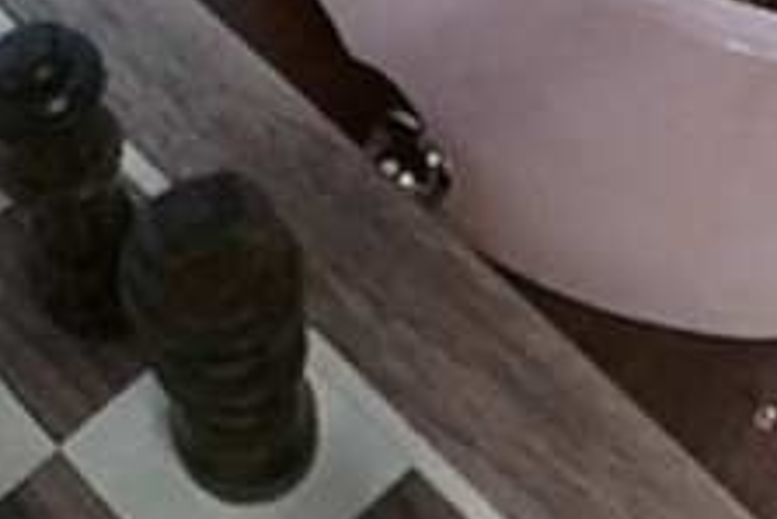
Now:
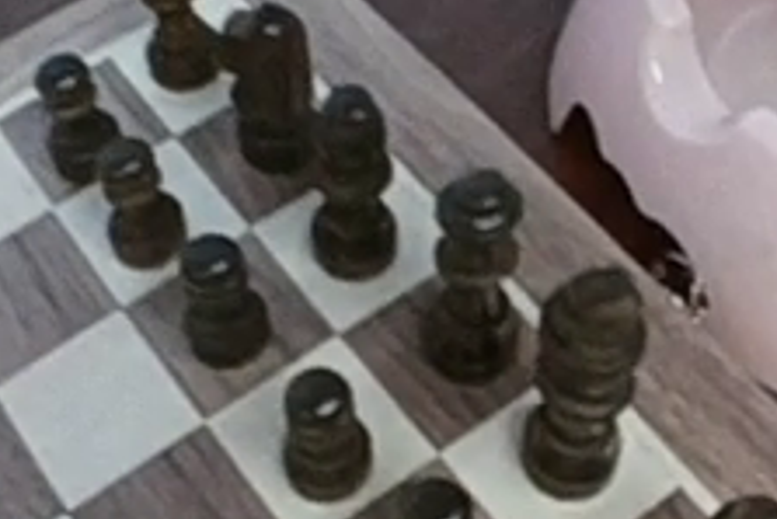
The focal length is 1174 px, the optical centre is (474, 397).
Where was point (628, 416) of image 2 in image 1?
[328, 369]
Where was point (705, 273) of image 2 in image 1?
[446, 137]
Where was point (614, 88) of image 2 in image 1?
out of view
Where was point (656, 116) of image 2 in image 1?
out of view
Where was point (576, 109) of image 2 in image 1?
out of view
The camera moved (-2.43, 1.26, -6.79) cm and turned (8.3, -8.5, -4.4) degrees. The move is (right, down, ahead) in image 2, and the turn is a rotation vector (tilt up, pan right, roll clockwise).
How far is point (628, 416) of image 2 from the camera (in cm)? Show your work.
Match in image 1: (328, 369)
Lens distortion: small
Corrected for the turn = (328, 369) rotated by (-8.3, 8.5, 4.4) degrees = (499, 535)
Shift in x = 499 − 628 = -129 px
Pixels from centre = 499 − 474 = 25 px
Depth = (focal length × move right − pixels from centre × move ahead) ÷ shift = (1174 × (-2.43) − 25 × (-6.79)) ÷ (-129) = (-2852.82 − (-169.75)) ÷ (-129) = -2683.07 ÷ (-129) = 20.8 cm
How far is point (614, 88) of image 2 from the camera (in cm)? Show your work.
Match in image 1: out of view, so can't triangulate
Depth by eye ≈ 23.6 cm
